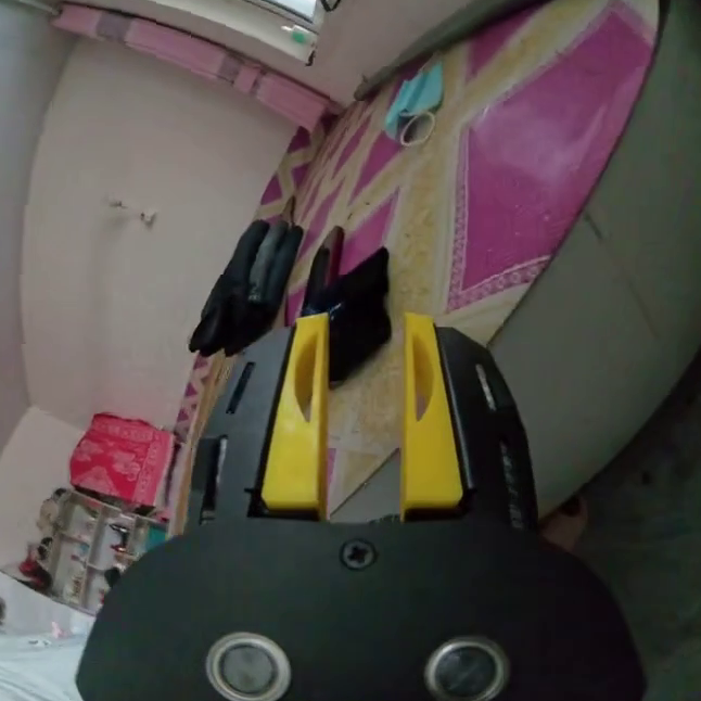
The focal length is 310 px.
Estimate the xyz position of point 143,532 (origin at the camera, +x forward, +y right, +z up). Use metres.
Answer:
(2.712, -2.330, -2.083)

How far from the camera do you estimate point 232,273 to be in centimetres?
75.9

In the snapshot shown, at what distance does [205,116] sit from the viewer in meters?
1.703

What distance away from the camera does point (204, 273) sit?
2410mm

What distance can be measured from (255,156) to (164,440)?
314.9cm

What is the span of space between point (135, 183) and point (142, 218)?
0.291m

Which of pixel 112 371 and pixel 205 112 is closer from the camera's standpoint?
pixel 205 112

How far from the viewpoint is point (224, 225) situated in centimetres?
220.7

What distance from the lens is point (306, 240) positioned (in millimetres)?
868

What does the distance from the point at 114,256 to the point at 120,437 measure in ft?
6.917

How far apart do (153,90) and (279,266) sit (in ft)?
7.243

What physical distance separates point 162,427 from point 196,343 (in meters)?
3.122

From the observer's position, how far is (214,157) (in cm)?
189.4

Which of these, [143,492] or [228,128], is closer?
[228,128]

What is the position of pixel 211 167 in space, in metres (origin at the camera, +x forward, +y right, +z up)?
(1.932, -1.078, 1.342)

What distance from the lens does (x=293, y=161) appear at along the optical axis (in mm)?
1996

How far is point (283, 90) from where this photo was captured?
1422mm

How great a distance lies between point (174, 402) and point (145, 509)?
1264mm

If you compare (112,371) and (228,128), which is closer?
(228,128)

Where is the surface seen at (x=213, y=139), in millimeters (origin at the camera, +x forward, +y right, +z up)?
(1816, -1048, 1521)

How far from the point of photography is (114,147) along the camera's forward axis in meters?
1.655
